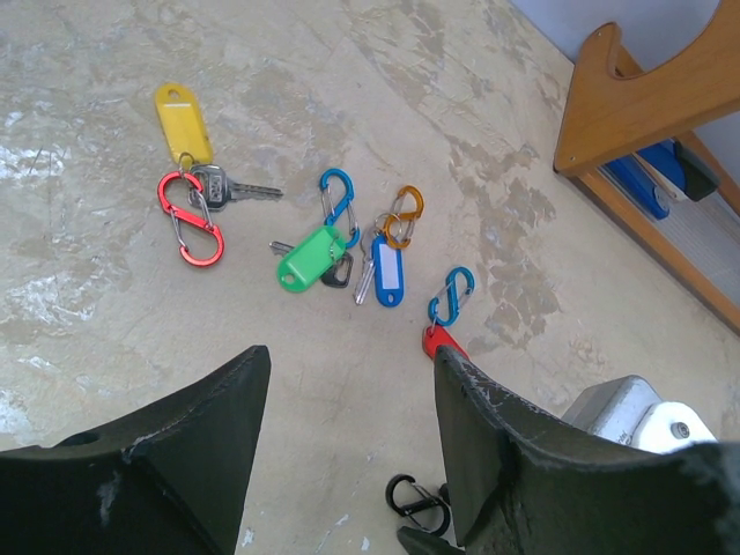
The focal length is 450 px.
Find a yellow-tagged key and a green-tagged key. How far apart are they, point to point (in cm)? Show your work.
Yellow-tagged key: pixel (183, 121), depth ≈ 24.1 cm
Green-tagged key: pixel (306, 260), depth ≈ 26.4 cm
Offset in the image plane ≈ 9.7 cm
Depth offset = 26.4 − 24.1 = 2.3 cm
Straight-line distance = √(offset in the image plane² + depth offset²) = √(9.7² + 2.3²) = 10.0 cm
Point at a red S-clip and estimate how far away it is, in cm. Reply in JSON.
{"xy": [191, 217], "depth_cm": 23.2}
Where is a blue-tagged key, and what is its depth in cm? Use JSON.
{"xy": [391, 275], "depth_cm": 29.6}
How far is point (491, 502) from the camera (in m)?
0.08
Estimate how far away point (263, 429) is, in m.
0.24
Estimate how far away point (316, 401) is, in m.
0.26
